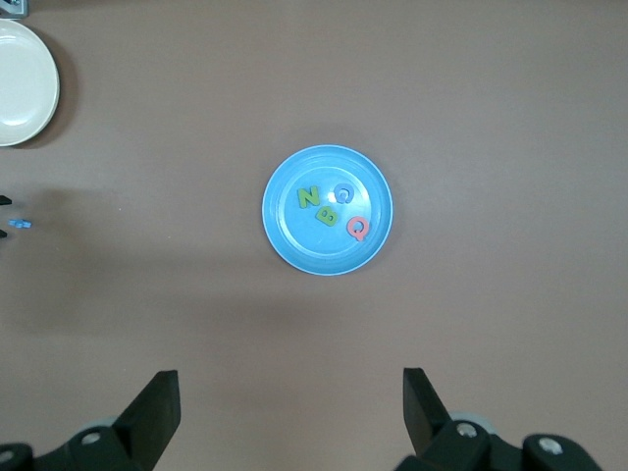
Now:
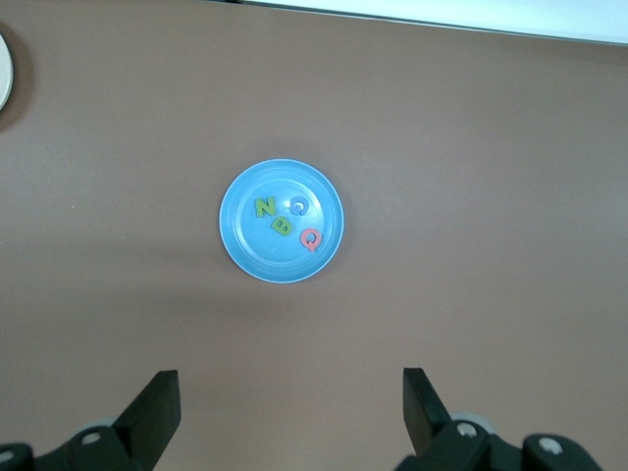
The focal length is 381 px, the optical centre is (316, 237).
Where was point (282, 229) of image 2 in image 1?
[327, 219]
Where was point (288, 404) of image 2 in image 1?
[344, 403]
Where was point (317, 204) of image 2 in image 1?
[363, 190]
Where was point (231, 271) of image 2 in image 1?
[276, 266]
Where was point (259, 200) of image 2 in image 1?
[302, 190]
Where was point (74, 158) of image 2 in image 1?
[118, 161]
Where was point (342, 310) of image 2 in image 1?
[396, 302]
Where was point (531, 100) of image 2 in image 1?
[602, 55]
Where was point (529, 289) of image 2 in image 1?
[610, 272]
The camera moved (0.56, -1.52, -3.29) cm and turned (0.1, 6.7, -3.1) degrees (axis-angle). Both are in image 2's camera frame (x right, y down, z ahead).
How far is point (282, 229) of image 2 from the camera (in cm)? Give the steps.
In image 1: (327, 219)
Lens distortion: small
Without the rotation = (327, 219) rotated by (-0.1, -6.7, 3.1) degrees = (283, 219)
Parallax in y = 219 - 229 = -10 px
Pixels from centre = 219 - 237 = -18 px
Depth = (focal length * move down - pixels from centre * move ahead) / parallax = (381 * (-1.52) - (-18) * (-3.29)) / (-10) = (-579.12 - 59.22) / (-10) = -638.34 / (-10) = 63.8 cm
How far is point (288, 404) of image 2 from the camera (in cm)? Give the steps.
In image 1: (344, 403)
Lens distortion: small
Without the rotation = (344, 403) rotated by (-0.1, -6.7, 3.1) degrees = (290, 404)
Parallax in x = 290 - 288 = 2 px, too small to triangulate
Depth ≈ 64.5 cm
